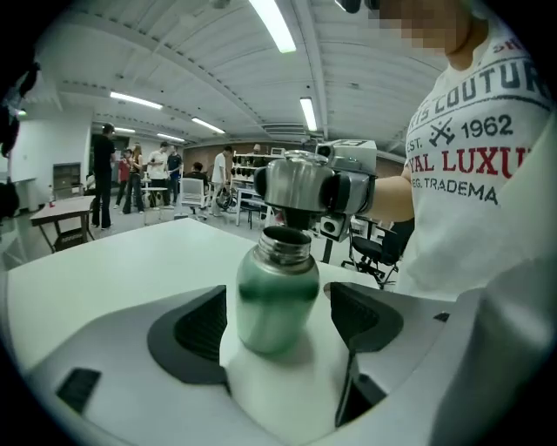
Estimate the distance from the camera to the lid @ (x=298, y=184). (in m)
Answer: That's 0.07 m.
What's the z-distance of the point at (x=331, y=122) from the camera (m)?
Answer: Approximately 2.80 m.
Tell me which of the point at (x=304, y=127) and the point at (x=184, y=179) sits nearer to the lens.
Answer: The closer one is the point at (x=184, y=179).
